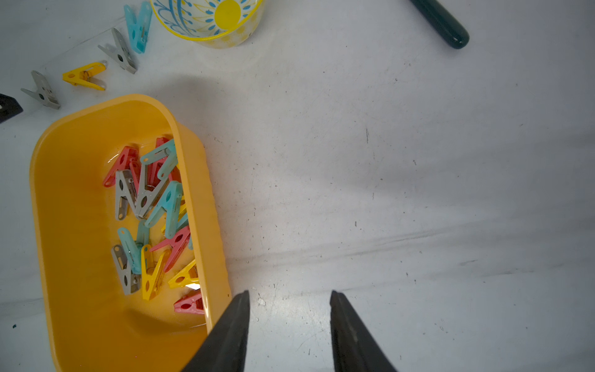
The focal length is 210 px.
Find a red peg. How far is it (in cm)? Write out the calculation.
Location: (129, 154)
Opposite edges: (107, 187), (134, 148)
Apparent span = sqrt((134 - 107)^2 + (187 - 148)^2) = 47 px
Physical span ≈ 6.0 cm
Distance from the camera = focal length * physical span / apparent span = 210 * 6.0 / 47 = 26.8 cm
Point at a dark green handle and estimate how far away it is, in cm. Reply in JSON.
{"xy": [445, 24], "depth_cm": 20.0}
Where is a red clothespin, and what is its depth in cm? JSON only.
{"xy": [189, 305], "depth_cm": 23.1}
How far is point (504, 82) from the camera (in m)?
0.200
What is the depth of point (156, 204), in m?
0.233
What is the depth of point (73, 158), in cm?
22.7
